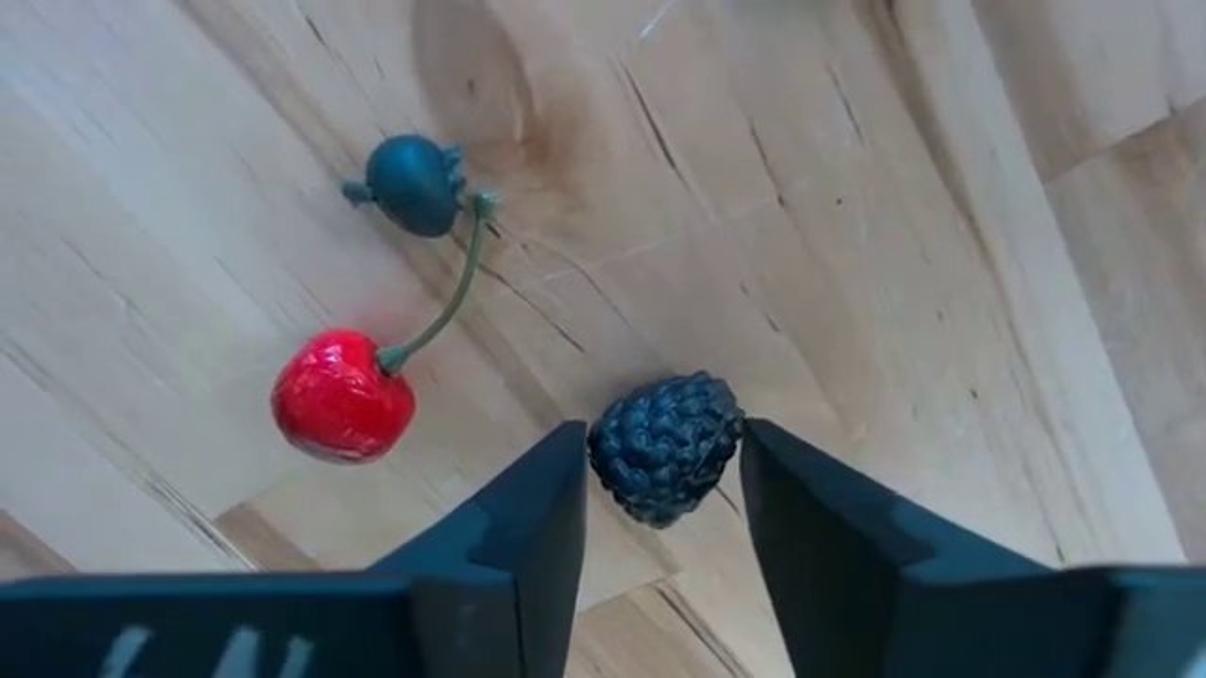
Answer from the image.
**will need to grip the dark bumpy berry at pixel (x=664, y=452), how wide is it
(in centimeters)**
2.7 cm

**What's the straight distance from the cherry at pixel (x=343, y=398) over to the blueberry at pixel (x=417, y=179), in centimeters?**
3.8 cm

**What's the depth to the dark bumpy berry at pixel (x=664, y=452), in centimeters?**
9.9 cm

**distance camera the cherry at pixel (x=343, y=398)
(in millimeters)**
100 mm

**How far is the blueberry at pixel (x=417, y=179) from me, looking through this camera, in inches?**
3.5 in

